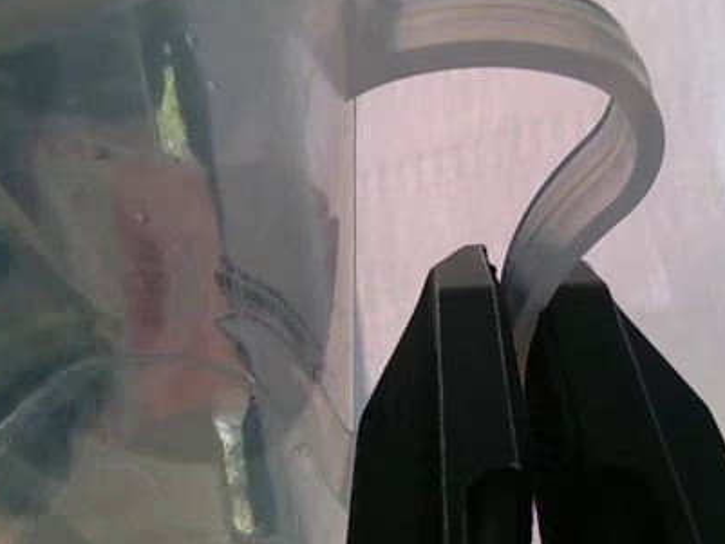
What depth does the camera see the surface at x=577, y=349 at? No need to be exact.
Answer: It's roughly 7 cm from the lens.
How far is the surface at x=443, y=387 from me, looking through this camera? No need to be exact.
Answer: 7 cm, roughly.
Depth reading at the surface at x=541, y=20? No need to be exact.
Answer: 7 cm from the camera.
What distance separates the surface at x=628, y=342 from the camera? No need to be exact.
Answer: It's roughly 7 cm from the lens.
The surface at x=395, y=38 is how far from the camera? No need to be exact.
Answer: 7 cm from the camera.
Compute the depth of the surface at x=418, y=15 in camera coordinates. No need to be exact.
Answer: Somewhere near 7 cm.
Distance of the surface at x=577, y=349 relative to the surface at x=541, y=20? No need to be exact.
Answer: roughly 3 cm
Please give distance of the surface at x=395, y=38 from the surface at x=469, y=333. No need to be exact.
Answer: About 3 cm apart.
